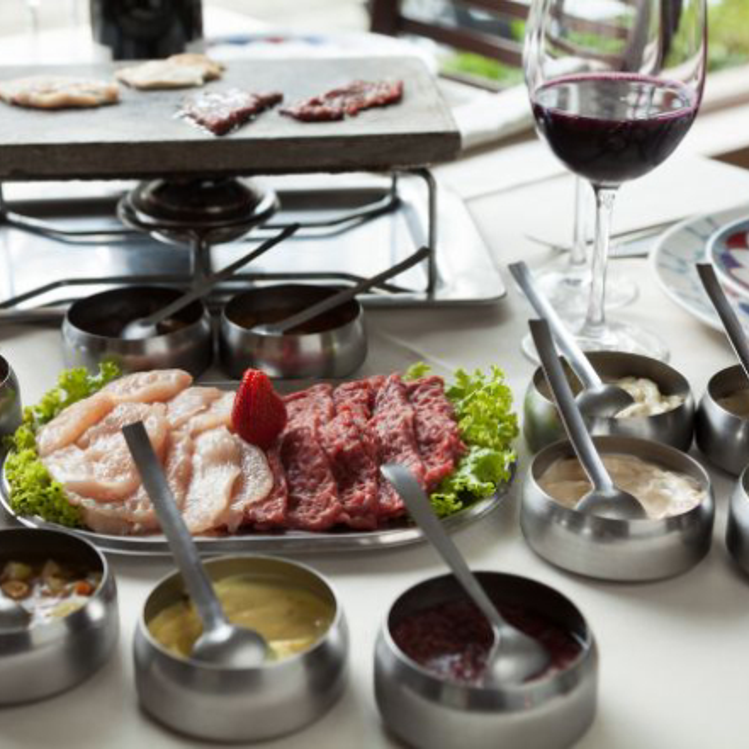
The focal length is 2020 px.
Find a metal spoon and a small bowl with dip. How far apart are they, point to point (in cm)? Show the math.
Metal spoon: at (192, 568), depth ≈ 85.4 cm
Small bowl with dip: at (243, 688), depth ≈ 80.9 cm
Difference across the image ≈ 5.0 cm
Depth difference = 85.4 - 80.9 = 4.5 cm
Distance = √(difference across the image² + depth difference²) = √(5.0² + 4.5²) = 6.7 cm
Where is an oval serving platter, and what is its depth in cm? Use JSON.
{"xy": [264, 542], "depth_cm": 92.8}
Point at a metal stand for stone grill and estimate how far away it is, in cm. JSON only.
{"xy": [196, 247], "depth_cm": 120.4}
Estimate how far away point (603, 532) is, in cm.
91.4
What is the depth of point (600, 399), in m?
1.023
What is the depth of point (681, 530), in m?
0.914
